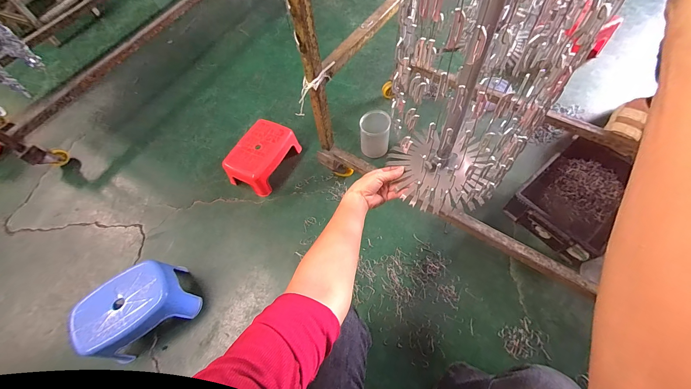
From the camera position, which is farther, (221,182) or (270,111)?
(270,111)

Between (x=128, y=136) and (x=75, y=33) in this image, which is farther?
(x=75, y=33)

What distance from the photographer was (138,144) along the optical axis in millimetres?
1136

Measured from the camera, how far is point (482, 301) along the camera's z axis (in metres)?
0.809

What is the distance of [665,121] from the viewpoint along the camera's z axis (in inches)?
6.11

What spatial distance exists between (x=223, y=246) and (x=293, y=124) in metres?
0.529

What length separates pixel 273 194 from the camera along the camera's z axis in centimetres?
99.1

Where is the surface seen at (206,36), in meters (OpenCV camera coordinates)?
(-0.724, -0.825, 1.522)

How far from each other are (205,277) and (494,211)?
0.933 metres

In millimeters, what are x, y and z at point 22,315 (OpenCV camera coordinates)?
(-920, 344, 830)

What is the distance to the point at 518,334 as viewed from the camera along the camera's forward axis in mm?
754

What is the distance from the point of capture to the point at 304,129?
1.150 metres

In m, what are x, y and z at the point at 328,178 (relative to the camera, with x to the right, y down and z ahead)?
(-0.060, -0.057, 1.014)

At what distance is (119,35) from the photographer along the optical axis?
5.526 feet

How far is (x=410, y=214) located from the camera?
3.074 ft

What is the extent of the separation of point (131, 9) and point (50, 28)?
0.502 meters

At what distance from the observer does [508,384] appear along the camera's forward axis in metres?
0.393

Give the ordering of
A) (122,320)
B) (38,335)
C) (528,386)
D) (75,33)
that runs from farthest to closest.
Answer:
(75,33) > (38,335) > (122,320) > (528,386)

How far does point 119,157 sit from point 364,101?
96.6 centimetres

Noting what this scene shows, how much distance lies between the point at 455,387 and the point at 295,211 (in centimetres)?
63.5

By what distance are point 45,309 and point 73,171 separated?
0.495 metres

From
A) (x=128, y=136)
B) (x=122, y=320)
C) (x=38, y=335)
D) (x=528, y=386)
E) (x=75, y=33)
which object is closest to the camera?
(x=528, y=386)
